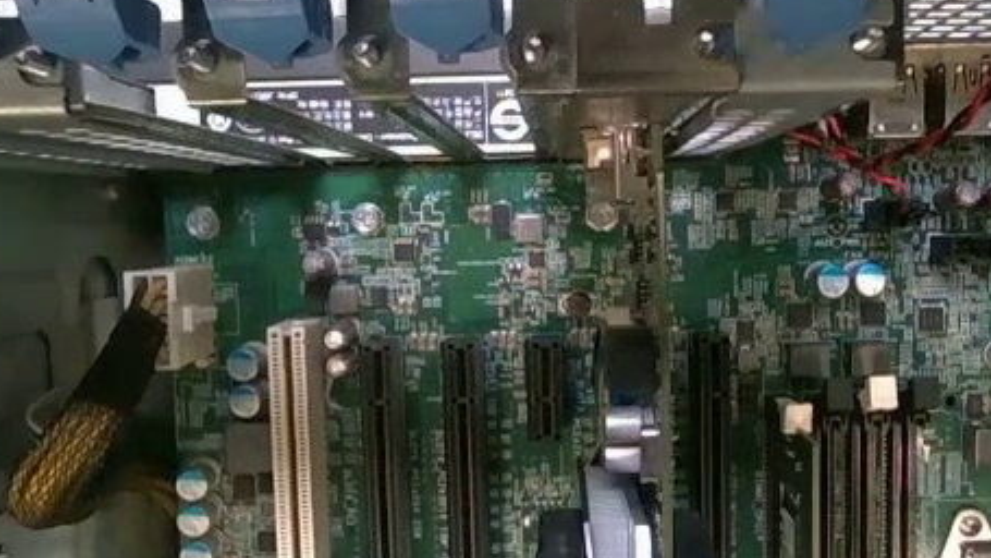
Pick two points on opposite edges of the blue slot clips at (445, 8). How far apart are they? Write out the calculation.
True size ≈ 1.2 cm
Edges: (393, 14), (499, 3)
Size in pixels = √((499 − 393)² + (14 − 3)²) = 107 px
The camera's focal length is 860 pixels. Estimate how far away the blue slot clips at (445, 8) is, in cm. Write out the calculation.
Depth = focal length × true size / size in pixels = 860 × 1.2 / 107 = 9.6 cm
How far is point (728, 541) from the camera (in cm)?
21.7
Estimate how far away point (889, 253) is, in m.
0.21
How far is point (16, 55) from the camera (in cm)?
10.3
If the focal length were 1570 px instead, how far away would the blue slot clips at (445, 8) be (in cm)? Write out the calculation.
Depth = focal length × true size / size in pixels = 1570 × 1.2 / 107 = 17.6 cm
